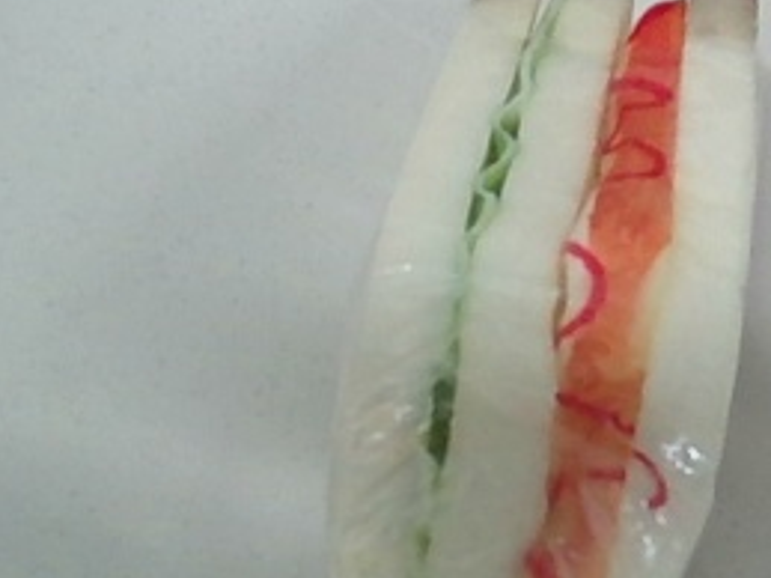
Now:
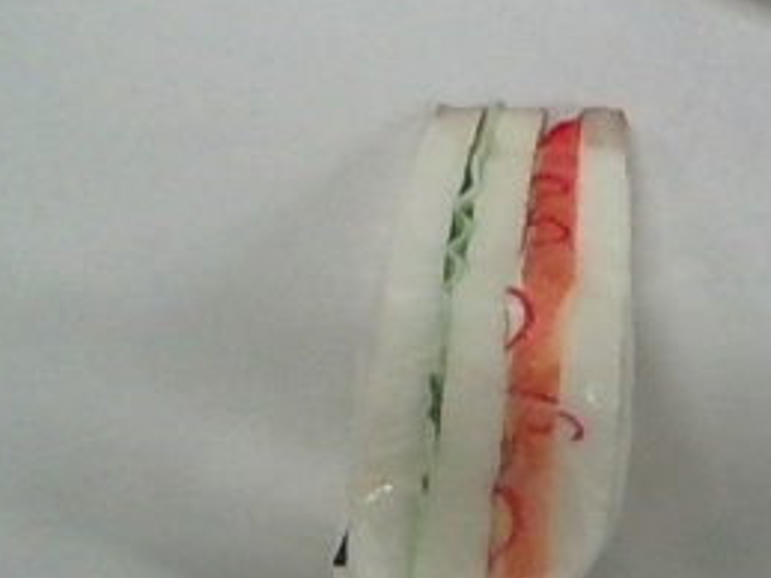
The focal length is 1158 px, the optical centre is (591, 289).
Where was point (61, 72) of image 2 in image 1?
[23, 13]
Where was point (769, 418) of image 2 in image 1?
out of view
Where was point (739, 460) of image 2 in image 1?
out of view
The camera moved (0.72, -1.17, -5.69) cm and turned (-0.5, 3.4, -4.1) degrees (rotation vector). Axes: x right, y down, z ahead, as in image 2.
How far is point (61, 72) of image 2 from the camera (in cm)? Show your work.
Match in image 1: (23, 13)
Lens distortion: small
Corrected for the turn = (23, 13) rotated by (0.5, -3.4, 4.1) degrees = (-44, -50)
Shift in y = -50 - 72 = -122 px
Pixels from centre = -50 - 289 = -339 px
Depth = (focal length * move down - pixels from centre * move ahead) / shift = (1158 * (-1.17) - (-339) * (-5.69)) / (-122) = (-1354.86 - 1928.91) / (-122) = -3283.77 / (-122) = 26.9 cm
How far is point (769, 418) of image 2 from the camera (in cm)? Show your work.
Match in image 1: out of view, so can't triangulate
Estimated depth: about 28.7 cm
